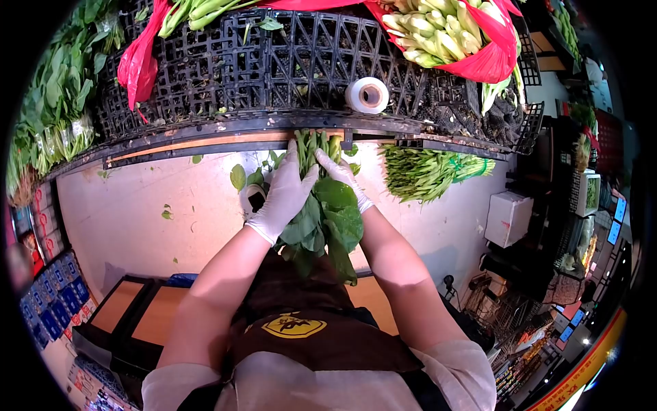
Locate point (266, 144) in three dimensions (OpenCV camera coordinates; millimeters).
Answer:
(-159, -165, 534)

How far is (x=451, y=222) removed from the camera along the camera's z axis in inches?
57.78

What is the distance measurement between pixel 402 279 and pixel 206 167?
3.545 feet

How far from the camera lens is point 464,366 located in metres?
0.142

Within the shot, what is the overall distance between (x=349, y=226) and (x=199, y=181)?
3.269 ft

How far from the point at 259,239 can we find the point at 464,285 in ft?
7.464

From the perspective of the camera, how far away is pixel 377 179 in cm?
122.9

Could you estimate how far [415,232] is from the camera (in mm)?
1431

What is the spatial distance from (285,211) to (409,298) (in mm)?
240

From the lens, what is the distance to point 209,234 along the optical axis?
1.093 meters

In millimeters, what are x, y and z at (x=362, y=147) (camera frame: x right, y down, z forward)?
(212, -333, 1159)

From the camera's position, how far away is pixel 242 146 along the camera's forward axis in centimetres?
52.3

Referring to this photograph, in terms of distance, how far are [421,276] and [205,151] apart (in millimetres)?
589

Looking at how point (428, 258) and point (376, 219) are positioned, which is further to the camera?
point (428, 258)

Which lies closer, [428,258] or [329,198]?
[329,198]

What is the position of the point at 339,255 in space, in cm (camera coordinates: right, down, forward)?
(2.4, 8.5, 35.4)

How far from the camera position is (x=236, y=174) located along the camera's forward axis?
105.2 centimetres

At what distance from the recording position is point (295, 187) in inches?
13.12

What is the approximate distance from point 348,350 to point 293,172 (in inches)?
10.66

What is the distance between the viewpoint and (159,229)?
0.990 m
